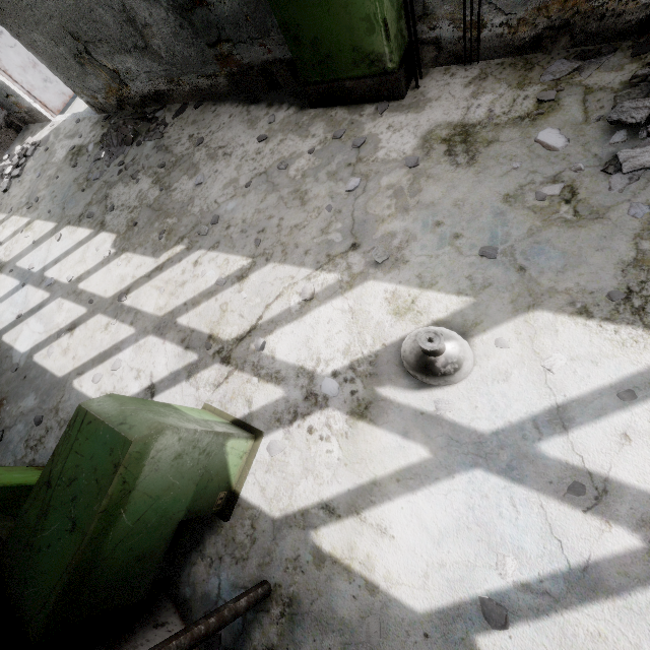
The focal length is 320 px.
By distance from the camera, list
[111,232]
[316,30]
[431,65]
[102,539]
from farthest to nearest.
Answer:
[111,232]
[431,65]
[316,30]
[102,539]

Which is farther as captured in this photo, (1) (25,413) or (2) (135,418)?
(1) (25,413)

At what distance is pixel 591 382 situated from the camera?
2361mm

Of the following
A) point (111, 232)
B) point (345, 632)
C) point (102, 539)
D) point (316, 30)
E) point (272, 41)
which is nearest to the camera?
point (102, 539)

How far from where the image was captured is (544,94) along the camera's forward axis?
10.8 ft

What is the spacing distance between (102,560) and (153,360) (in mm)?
2470

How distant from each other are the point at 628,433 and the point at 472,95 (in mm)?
3679

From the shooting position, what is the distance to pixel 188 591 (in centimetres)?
295

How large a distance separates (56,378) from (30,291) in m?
2.39

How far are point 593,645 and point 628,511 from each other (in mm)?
798

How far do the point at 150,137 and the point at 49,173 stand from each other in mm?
3476

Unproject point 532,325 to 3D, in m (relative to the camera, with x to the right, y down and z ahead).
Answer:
(1.69, 0.00, 2.64)

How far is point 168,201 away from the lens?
535cm

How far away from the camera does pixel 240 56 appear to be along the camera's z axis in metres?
4.96

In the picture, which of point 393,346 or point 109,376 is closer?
point 393,346

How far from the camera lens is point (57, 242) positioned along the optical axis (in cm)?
636

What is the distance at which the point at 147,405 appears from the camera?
2676mm

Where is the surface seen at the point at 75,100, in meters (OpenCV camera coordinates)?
(-7.07, -6.38, 9.21)

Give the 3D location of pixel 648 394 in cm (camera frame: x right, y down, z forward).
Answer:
(221, 47, 222)

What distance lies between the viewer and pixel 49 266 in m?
6.13

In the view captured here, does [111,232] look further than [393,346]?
Yes

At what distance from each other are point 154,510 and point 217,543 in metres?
0.97

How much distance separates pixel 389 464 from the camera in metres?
2.68
